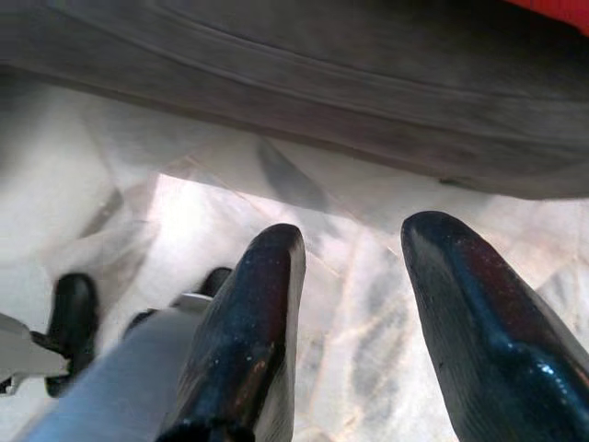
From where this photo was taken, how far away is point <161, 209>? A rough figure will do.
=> 60 centimetres
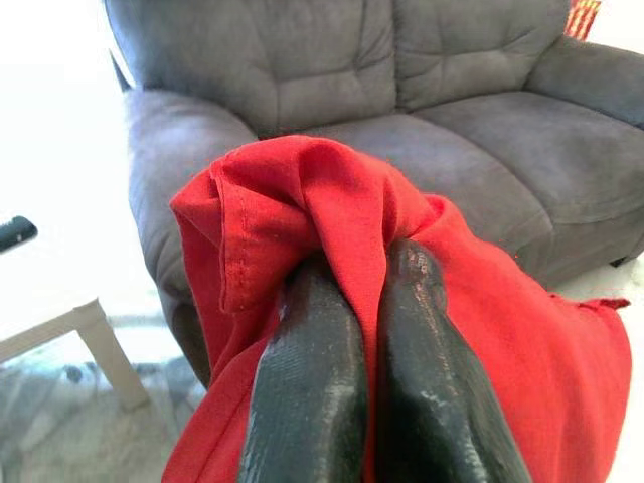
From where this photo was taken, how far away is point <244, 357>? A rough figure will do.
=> 9 centimetres
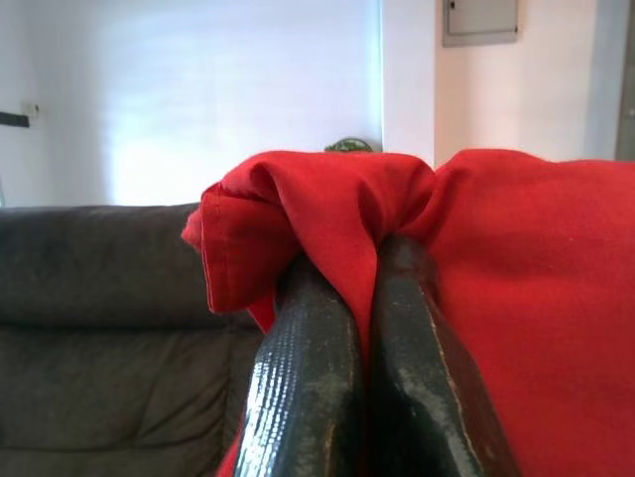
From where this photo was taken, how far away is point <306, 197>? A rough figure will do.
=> 7 centimetres
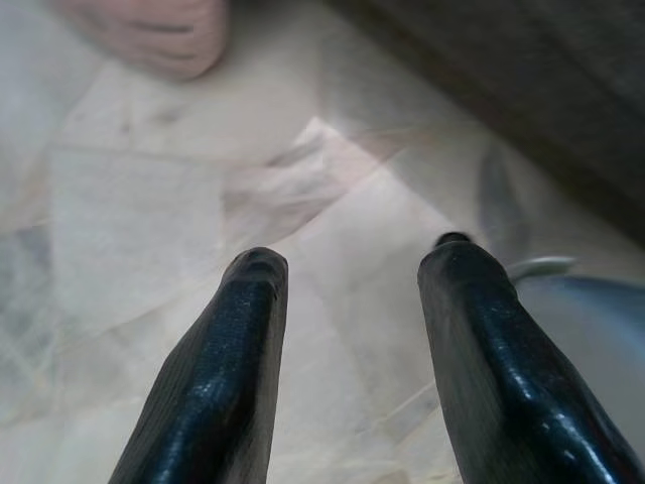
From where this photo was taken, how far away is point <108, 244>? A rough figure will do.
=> 64 centimetres
